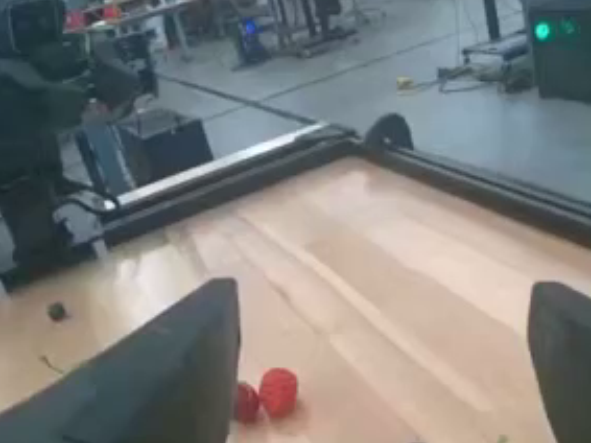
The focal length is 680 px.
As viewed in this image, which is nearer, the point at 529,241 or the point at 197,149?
the point at 529,241

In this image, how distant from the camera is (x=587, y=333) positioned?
0.280 ft

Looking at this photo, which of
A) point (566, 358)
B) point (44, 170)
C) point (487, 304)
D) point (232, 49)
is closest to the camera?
point (566, 358)

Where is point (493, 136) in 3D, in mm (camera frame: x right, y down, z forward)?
(922, -393, 3114)

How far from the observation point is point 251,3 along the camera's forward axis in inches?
179.19

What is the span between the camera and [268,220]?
0.698 meters

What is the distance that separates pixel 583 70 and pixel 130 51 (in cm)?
291.6

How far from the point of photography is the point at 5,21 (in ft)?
1.848

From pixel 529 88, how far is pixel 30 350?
11.460ft

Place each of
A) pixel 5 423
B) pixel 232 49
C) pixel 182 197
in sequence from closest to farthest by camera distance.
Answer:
pixel 5 423
pixel 182 197
pixel 232 49

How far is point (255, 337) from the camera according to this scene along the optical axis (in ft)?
1.609

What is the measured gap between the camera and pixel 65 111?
1.769ft

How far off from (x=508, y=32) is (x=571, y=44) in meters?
1.015

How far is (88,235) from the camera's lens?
739 millimetres

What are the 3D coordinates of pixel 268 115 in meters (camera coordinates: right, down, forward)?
(-0.149, -0.597, 3.862)

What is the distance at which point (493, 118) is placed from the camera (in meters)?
3.372

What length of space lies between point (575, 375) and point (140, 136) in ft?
7.658

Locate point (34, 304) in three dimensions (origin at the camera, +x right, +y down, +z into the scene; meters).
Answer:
(-0.250, 0.079, 0.669)

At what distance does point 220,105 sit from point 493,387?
4.055 meters

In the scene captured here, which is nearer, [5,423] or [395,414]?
[5,423]

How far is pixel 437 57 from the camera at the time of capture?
4.328 meters

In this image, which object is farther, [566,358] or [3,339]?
[3,339]

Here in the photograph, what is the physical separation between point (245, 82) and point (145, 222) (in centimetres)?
377.3
